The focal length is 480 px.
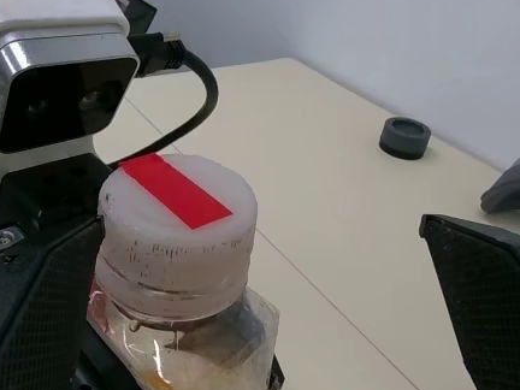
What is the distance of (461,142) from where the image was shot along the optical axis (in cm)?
69.7

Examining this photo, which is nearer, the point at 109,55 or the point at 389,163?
the point at 109,55

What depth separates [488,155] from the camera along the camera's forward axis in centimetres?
67.3

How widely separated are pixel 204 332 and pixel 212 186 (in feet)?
0.127

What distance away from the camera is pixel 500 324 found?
81 mm

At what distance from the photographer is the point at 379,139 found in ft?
2.217

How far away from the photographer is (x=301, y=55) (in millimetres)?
886

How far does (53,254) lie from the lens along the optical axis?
7.4cm

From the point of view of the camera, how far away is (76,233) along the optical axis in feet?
0.281

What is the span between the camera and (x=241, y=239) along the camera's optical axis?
111 mm

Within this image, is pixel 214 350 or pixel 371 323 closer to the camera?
pixel 214 350

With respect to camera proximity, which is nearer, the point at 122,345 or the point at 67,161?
the point at 122,345

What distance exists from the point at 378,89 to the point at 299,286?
0.463 metres

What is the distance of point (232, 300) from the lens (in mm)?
124

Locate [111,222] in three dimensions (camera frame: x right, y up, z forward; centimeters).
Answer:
(-3.6, -0.7, 11.0)

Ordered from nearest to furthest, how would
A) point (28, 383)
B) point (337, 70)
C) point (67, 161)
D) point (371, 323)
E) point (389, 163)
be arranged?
1. point (28, 383)
2. point (67, 161)
3. point (371, 323)
4. point (389, 163)
5. point (337, 70)

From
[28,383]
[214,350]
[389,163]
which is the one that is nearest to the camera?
[28,383]

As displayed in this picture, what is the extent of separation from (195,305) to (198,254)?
0.061 ft

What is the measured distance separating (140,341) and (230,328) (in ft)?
0.081

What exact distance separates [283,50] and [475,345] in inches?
34.65

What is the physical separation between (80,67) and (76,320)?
70mm

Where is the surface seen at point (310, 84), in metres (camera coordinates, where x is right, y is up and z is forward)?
(0.085, 0.187, 0.813)

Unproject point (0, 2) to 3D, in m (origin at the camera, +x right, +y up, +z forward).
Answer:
(-0.066, 0.049, 0.113)
